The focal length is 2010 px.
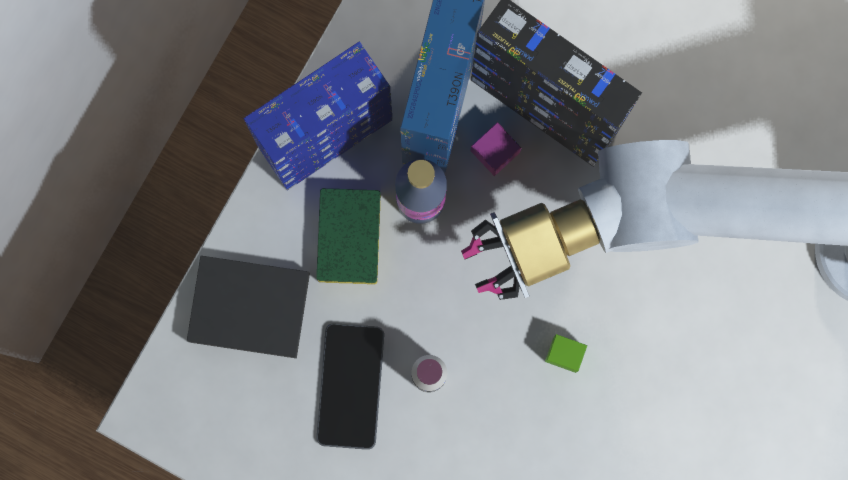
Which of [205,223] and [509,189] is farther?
[205,223]

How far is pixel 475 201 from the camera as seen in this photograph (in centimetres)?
247.3

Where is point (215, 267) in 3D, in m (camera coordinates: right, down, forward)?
(-0.253, 0.033, 2.436)

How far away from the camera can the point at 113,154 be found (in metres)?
3.076

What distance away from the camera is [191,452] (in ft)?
8.002

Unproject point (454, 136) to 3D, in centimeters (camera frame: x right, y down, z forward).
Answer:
(3.8, -12.7, 247.0)

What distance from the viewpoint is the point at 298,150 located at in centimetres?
226.5

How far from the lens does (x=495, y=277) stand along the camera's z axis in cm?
232.2

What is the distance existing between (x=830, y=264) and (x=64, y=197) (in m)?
1.130

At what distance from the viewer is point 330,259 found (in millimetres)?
2437

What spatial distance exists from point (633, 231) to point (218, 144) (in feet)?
4.255

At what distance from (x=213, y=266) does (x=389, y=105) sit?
0.295m

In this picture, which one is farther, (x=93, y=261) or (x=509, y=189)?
(x=93, y=261)

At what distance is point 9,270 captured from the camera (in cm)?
283.7

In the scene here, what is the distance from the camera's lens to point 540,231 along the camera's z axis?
2.285m

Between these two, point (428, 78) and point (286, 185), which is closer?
point (428, 78)

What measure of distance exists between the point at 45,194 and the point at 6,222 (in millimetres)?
131
